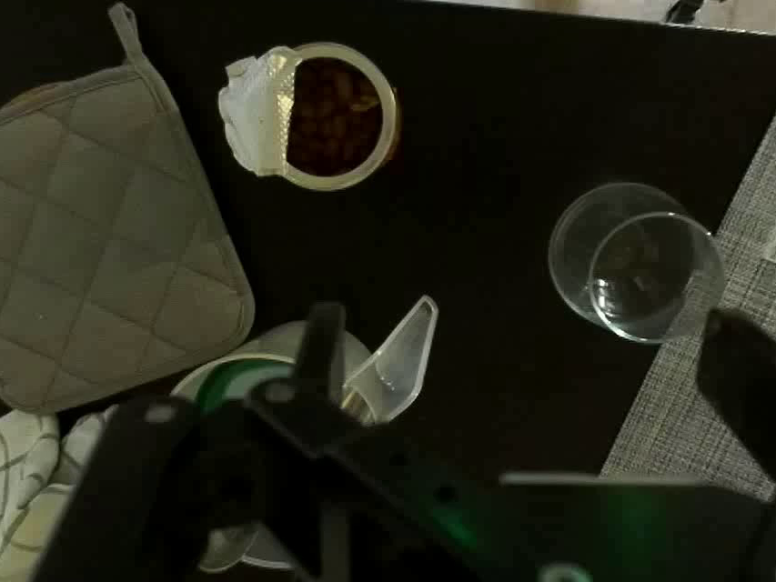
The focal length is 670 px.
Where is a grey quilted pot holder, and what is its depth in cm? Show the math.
Pixel: (64, 203)
Edges: (19, 97), (138, 384)
Span in the image = √((138 - 19)² + (384 - 97)²) = 311 px
Physical span ≈ 21.3 cm
Distance = focal length × physical span / span in the image = 670 × 21.3 / 311 = 45.9 cm
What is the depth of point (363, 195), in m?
0.46
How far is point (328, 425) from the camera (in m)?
0.10
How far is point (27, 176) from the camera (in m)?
0.45
